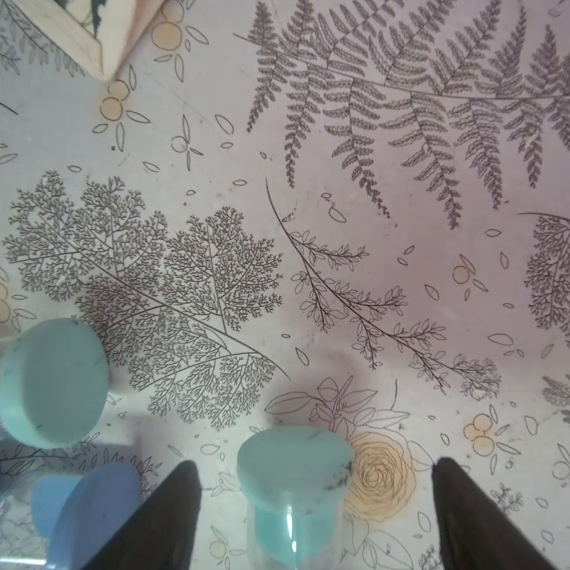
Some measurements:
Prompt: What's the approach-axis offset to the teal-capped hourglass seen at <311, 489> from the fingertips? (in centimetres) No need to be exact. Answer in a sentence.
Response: The fingertips would come level with the teal-capped hourglass seen at <311, 489> after a forward move of 1 centimetre.

